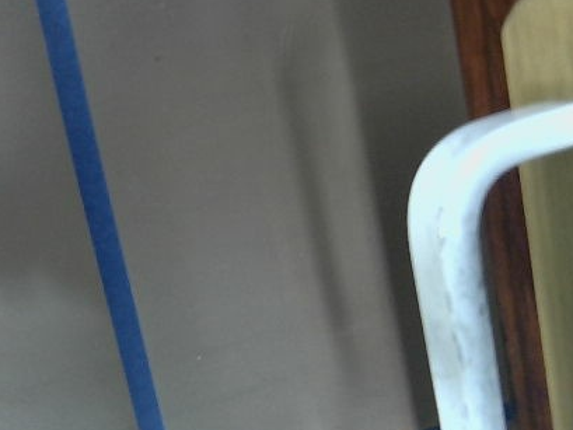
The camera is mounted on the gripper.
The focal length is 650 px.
Give me the range from the camera to the spot at (236, 210). Use mm.
Answer: 262 mm.
If you measured from the camera, how much farther would the spot at (328, 321) be than the spot at (0, 83)? Use mm.
Answer: 56 mm.
Compute the depth of the spot at (446, 384) in camera coordinates. Use mm.
Answer: 140 mm.
How far are the spot at (446, 384) and the spot at (318, 285) from each other? Use mm.
Answer: 140 mm.
From the spot at (69, 58), how far is the spot at (0, 83)? Use mm.
Answer: 26 mm.
Could you check if the spot at (69, 58) is closer to the camera than 600 mm?
Answer: Yes.
